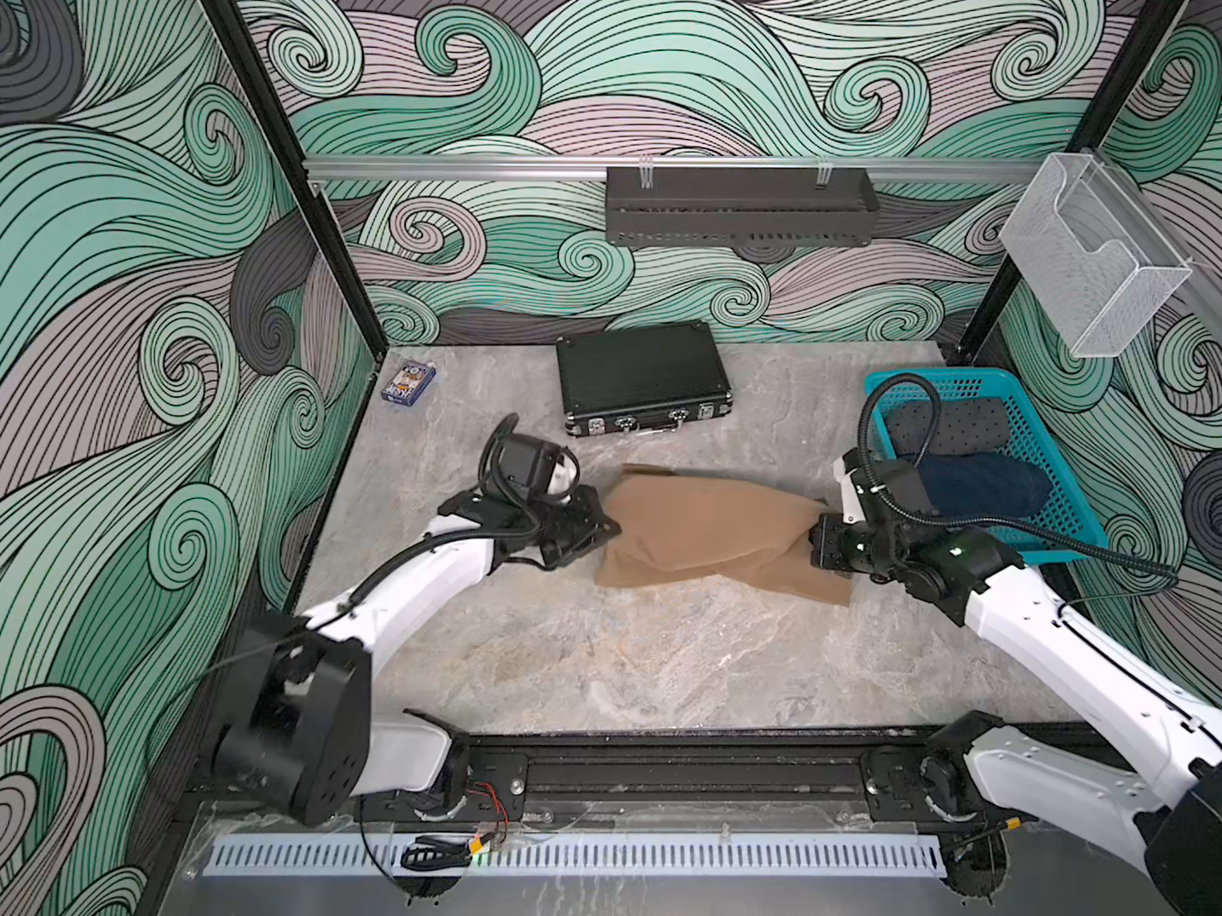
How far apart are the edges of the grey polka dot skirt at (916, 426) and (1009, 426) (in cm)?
15.1
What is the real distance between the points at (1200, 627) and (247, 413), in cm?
128.0
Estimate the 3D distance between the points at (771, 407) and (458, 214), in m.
0.648
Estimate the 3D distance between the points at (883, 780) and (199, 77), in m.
1.218
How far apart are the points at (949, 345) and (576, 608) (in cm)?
91.1
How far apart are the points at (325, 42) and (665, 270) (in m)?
0.612
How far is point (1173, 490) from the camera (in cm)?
80.7
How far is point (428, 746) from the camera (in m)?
0.615
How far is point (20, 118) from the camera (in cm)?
56.1
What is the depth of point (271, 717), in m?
0.438
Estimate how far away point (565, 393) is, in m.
1.097
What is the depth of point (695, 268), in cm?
113.6
